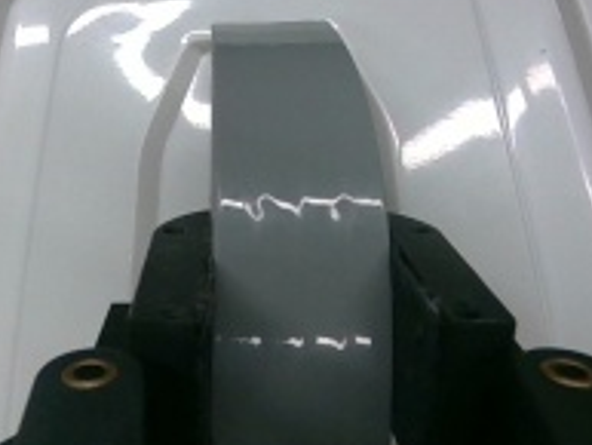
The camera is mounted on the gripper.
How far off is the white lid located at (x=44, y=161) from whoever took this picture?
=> 5.9 in
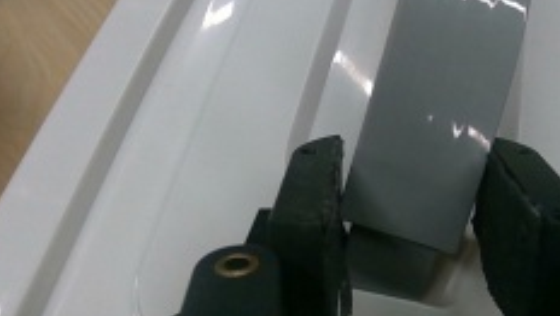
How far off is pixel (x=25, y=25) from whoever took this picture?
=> 13.7 in
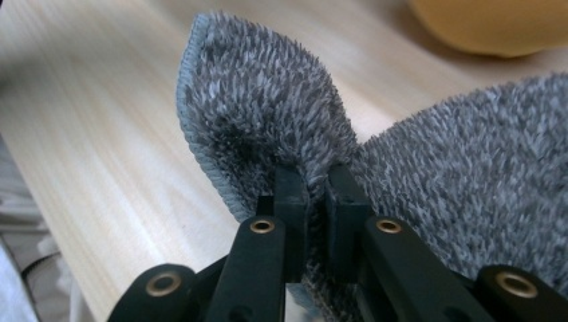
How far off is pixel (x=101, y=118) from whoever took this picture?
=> 7.6 in
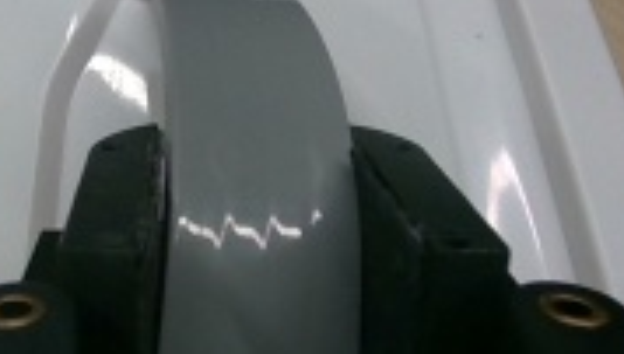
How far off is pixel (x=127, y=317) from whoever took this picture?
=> 2.9 in
